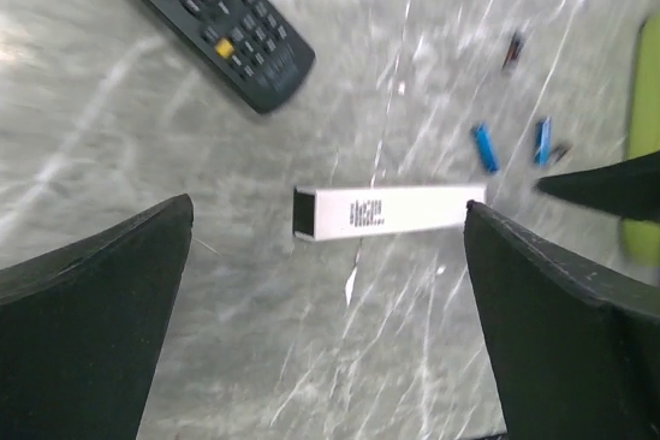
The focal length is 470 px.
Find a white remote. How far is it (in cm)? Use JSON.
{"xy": [390, 212], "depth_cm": 29.5}
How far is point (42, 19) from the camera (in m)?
0.20
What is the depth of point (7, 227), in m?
0.20
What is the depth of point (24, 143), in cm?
20.0
